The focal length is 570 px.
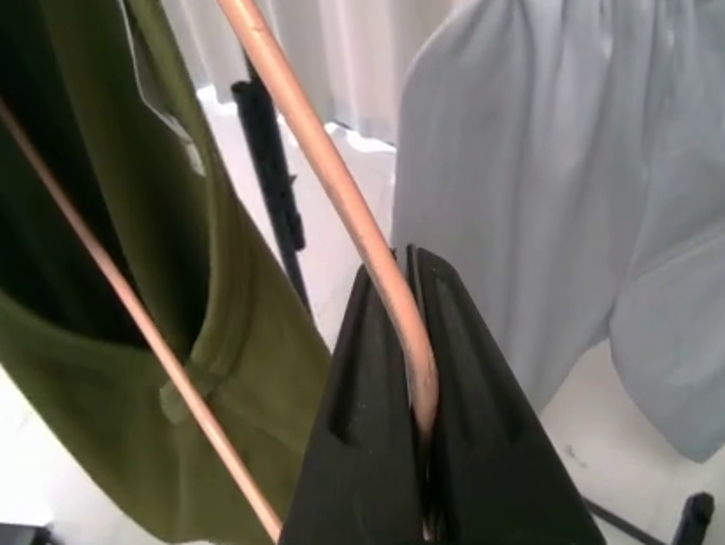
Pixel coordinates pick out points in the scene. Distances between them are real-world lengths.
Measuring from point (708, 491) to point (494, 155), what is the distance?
3.100 ft

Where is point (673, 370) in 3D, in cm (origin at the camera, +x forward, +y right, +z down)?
(66.6, 36.4, 11.4)

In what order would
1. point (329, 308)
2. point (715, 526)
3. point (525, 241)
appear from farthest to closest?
point (329, 308) → point (715, 526) → point (525, 241)

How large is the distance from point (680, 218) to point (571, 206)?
145 millimetres

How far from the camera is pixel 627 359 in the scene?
653 millimetres

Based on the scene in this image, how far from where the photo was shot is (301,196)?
1652 millimetres

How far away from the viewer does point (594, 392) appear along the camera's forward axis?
3.904 feet

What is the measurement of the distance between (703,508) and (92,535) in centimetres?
111.2

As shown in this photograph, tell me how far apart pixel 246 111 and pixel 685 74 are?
47.4 centimetres

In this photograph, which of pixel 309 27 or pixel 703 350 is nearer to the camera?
pixel 703 350

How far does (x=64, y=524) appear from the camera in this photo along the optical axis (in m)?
1.095

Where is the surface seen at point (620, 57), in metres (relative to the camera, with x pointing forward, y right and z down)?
(0.332, 0.149, -0.124)

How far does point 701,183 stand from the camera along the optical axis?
1.435 ft

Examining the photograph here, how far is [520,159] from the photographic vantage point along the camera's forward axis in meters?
0.372

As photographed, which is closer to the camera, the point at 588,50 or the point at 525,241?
the point at 588,50

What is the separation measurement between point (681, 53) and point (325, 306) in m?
1.110

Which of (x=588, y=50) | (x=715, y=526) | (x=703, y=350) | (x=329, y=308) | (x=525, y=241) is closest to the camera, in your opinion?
(x=588, y=50)

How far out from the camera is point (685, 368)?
656 millimetres

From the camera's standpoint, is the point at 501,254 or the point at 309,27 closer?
the point at 501,254

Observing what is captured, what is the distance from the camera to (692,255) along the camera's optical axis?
54.7 cm

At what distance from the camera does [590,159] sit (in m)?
0.376

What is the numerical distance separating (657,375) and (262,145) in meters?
0.557

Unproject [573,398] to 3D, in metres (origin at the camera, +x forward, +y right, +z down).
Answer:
(1.181, 0.438, 0.261)
